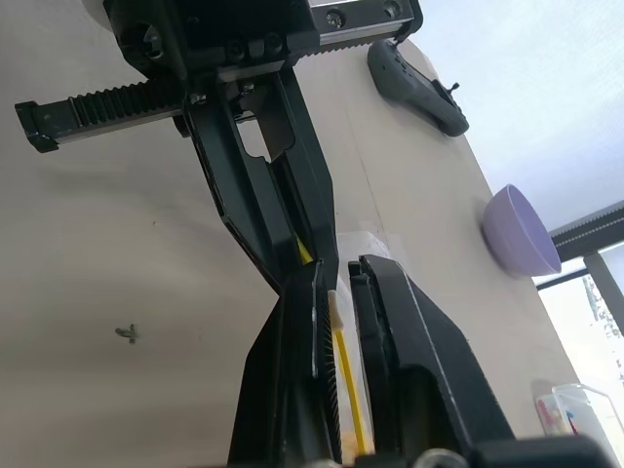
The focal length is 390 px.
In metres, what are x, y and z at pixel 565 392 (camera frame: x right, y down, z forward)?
(0.254, 0.157, 0.379)

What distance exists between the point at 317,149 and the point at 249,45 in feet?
0.13

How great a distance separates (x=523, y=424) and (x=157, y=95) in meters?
0.39

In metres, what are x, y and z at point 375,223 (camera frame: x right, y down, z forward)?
(0.054, -0.008, 0.312)

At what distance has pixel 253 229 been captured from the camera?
0.12 m

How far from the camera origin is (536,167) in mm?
722

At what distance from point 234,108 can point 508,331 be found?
39.1cm

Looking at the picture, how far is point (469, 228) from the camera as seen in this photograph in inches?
18.09

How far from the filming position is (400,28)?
128 mm

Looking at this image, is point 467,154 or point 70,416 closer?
point 70,416

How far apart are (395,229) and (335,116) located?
11.5 centimetres

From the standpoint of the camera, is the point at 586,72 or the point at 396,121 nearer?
the point at 396,121

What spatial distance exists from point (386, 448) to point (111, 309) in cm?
11.8

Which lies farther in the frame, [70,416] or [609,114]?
[609,114]

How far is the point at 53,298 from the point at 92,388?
0.03 m

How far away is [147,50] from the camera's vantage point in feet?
0.37

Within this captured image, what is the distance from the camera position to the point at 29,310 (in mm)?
127

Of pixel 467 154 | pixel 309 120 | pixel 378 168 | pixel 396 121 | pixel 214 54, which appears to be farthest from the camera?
pixel 467 154

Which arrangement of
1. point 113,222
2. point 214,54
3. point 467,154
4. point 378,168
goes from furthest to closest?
point 467,154 > point 378,168 > point 113,222 > point 214,54

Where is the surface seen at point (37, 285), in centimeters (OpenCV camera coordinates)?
(-9.4, 1.8, 13.1)

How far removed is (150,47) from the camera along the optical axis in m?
0.11

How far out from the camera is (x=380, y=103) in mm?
435

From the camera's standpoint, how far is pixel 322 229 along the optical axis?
0.13 m
